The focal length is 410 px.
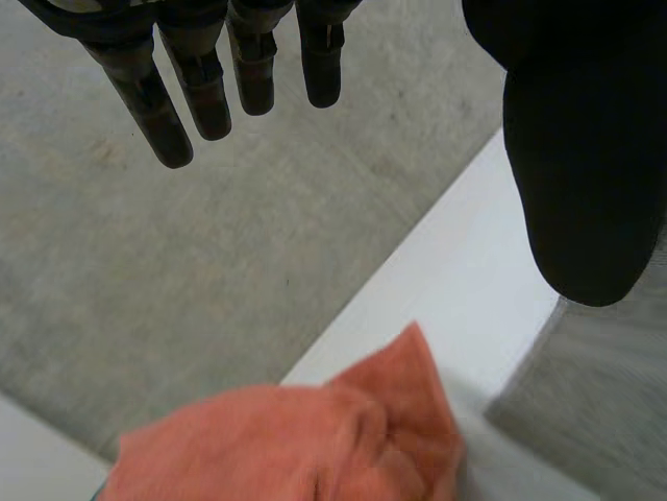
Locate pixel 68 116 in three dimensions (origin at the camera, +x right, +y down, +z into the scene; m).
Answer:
(-0.349, -0.181, 0.532)

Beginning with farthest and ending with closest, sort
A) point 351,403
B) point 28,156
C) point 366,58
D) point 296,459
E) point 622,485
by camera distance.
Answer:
1. point 366,58
2. point 28,156
3. point 351,403
4. point 296,459
5. point 622,485

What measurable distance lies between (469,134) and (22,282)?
0.71 metres

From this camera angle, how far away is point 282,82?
1.997 feet

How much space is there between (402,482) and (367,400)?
90 mm

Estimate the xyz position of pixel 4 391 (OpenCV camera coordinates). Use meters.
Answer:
(-0.434, 0.181, 0.534)

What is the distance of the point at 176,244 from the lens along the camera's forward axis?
0.58 m

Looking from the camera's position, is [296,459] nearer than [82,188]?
Yes

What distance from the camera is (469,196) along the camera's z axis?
1.956 feet

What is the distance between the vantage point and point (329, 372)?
53.0cm

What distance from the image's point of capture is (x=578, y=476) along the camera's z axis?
22.0 cm

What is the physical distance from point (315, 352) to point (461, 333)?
0.954ft

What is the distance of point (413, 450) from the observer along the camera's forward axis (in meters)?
0.28

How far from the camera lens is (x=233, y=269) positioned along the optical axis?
607 millimetres

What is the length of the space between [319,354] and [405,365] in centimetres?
22.7

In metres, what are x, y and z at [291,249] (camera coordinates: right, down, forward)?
(-0.066, -0.006, 0.630)

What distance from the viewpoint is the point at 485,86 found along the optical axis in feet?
2.32

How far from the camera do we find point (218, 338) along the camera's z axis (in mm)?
608

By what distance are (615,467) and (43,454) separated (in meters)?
0.60

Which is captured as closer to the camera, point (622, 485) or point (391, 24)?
point (622, 485)

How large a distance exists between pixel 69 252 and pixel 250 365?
11.69 inches

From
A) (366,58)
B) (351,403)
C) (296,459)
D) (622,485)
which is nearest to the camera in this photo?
(622,485)

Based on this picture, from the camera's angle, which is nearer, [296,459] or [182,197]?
[296,459]
